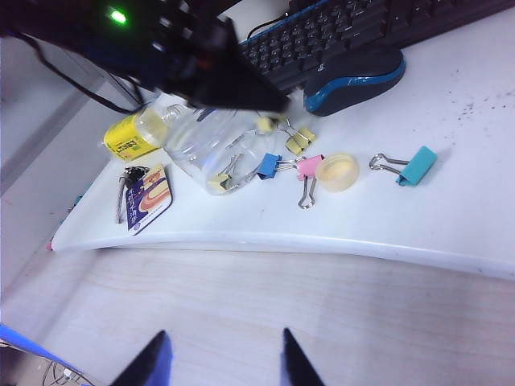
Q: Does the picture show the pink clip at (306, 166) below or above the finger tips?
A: above
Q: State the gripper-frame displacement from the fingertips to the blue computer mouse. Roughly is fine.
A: right: 0.09 m, up: 0.00 m, forward: 0.27 m
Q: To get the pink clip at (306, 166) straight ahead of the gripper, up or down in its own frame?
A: down
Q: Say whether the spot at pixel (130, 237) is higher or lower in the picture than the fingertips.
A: higher
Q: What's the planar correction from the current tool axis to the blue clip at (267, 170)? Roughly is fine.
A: right: 0.01 m, down: 0.08 m
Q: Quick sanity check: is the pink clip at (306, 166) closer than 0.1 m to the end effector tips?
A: no
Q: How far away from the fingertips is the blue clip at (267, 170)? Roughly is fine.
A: ~0.26 m
